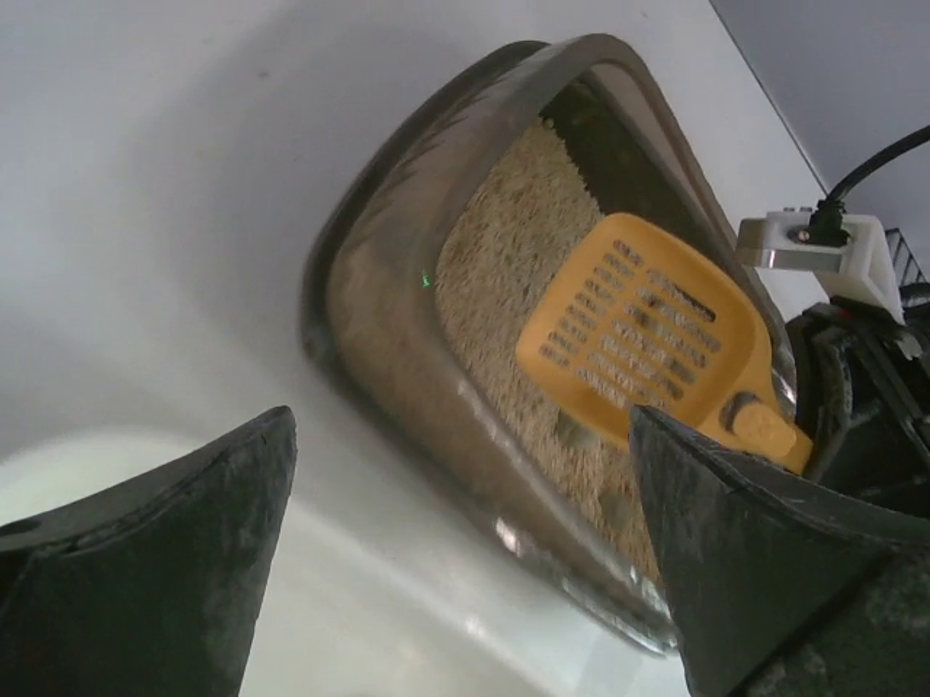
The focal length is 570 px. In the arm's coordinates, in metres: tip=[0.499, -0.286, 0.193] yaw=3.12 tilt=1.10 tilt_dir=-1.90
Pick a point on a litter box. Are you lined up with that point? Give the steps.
Litter box: pixel (372, 333)
Where the gripper would land, going straight down: (296, 425)
Gap right in the picture ≈ 0.009 m
Gap up in the picture ≈ 0.037 m
Picture right, in the arm's axes = (cos(yaw), sin(yaw)) = (cos(3.12), sin(3.12)) = (-1.000, 0.022)
Picture up, in the arm's axes = (-sin(yaw), cos(yaw)) = (-0.022, -1.000)
Move = gap right × picture right + gap up × picture up = 0.009 × (-1.000, 0.022) + 0.037 × (-0.022, -1.000) = (-0.010, -0.037) m
New position = tip + move = (0.499, -0.286) + (-0.010, -0.037) = (0.489, -0.323) m
Distance to move = √((-0.010)² + (-0.037)²) = 0.038 m
Lined up (within 0.02 m)? 0.038 ≥ 0.02, so no
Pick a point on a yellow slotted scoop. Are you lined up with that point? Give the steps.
Yellow slotted scoop: pixel (641, 323)
Where the gripper would land, going straight down: (296, 425)
Gap right in the picture ≈ 0.150 m
Gap up in the picture ≈ 0.051 m
Picture right, in the arm's axes = (cos(yaw), sin(yaw)) = (cos(3.12), sin(3.12)) = (-1.000, 0.022)
Picture up, in the arm's axes = (-sin(yaw), cos(yaw)) = (-0.022, -1.000)
Move = gap right × picture right + gap up × picture up = 0.150 × (-1.000, 0.022) + 0.051 × (-0.022, -1.000) = (-0.151, -0.048) m
New position = tip + move = (0.499, -0.286) + (-0.151, -0.048) = (0.348, -0.334) m
Distance to move = √((-0.151)² + (-0.048)²) = 0.158 m
Lined up (within 0.02 m)? 0.158 ≥ 0.02, so no
